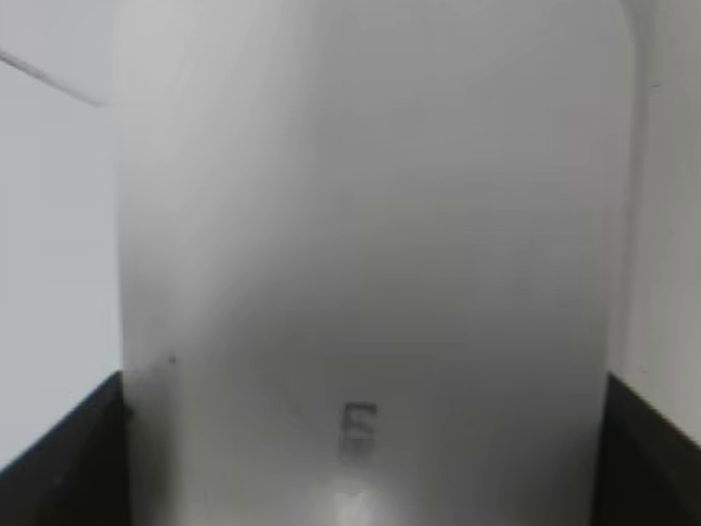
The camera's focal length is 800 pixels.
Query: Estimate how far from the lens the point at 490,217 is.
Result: 9.6 cm
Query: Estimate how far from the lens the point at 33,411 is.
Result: 22.0 cm
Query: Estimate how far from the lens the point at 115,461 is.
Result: 10.0 cm
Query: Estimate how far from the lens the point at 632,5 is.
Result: 19.7 cm
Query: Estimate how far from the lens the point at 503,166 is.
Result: 9.4 cm
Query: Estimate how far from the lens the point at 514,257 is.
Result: 9.7 cm
